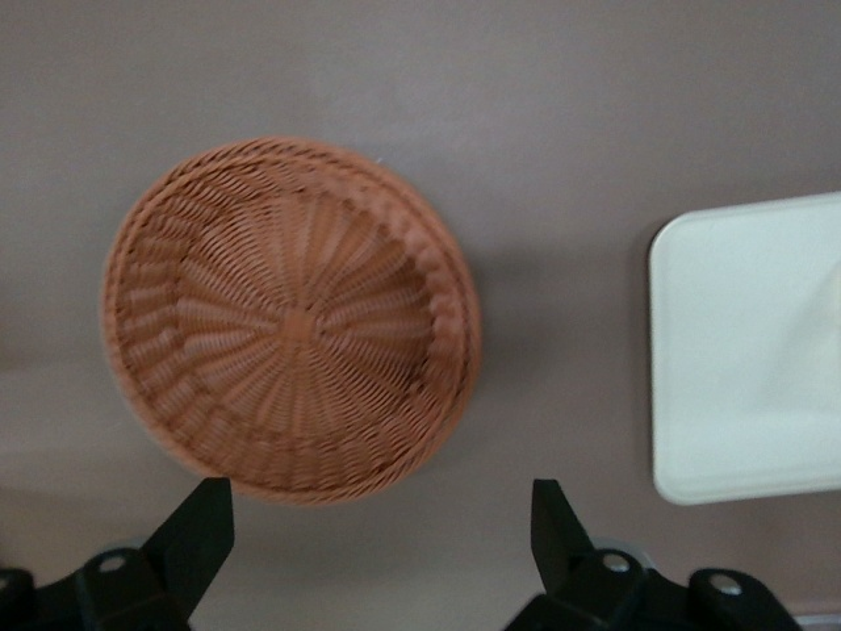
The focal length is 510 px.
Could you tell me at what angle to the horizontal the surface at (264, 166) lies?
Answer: About 62°
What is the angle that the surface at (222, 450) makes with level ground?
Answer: About 56°
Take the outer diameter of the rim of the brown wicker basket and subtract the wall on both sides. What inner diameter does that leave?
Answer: About 273 mm
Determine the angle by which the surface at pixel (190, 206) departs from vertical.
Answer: About 32°
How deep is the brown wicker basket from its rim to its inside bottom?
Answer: About 47 mm
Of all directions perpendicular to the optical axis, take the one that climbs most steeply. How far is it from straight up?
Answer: About 76°
